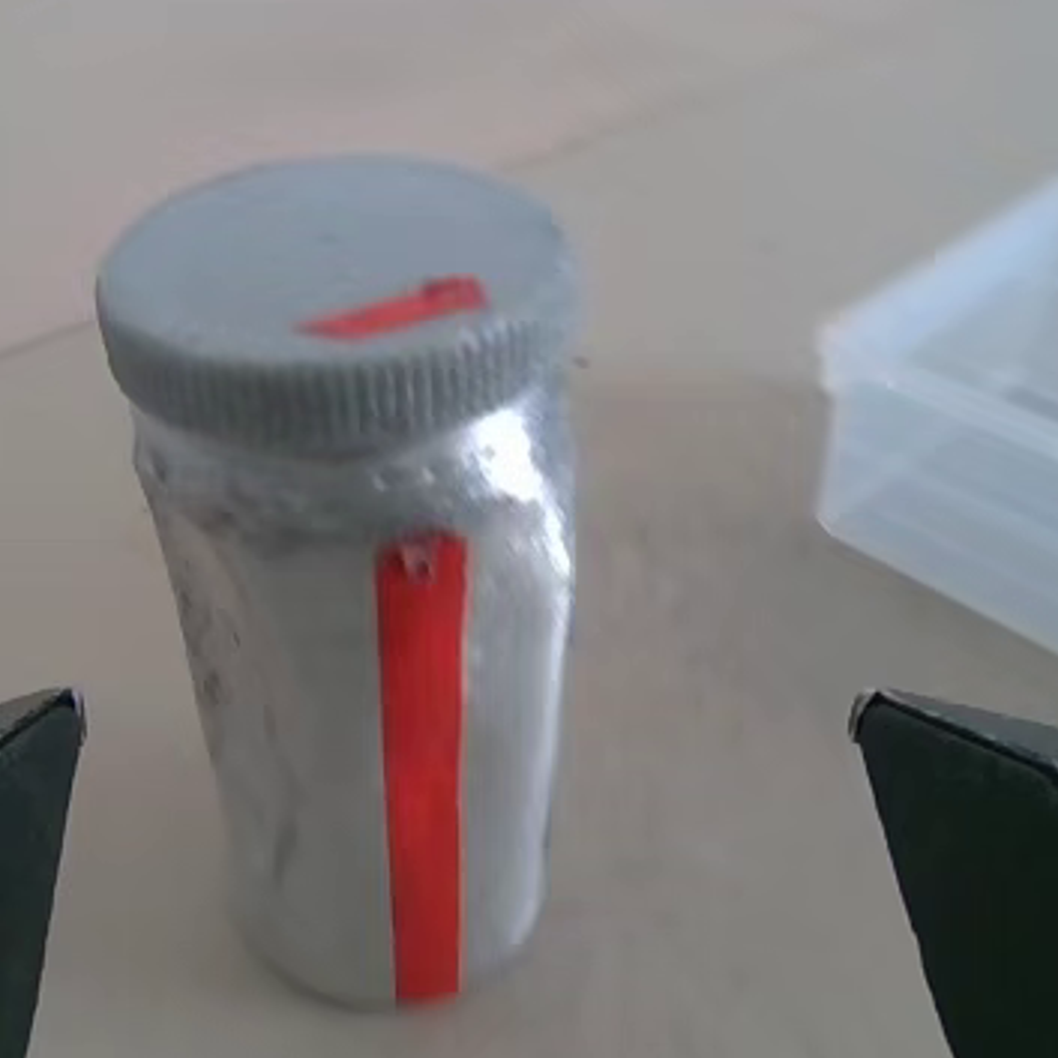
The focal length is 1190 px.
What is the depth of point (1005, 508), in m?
0.216
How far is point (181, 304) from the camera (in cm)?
12.0
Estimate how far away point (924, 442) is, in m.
0.221
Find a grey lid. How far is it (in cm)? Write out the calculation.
Position in the image: (337, 304)
Edges: (102, 331), (573, 278)
Size in pixels = √((573 - 102)² + (331 - 278)²) = 474 px
Actual size ≈ 4.9 cm
Distance from the camera = focal length · actual size / size in pixels = 1190 · 4.9 / 474 = 12.3 cm
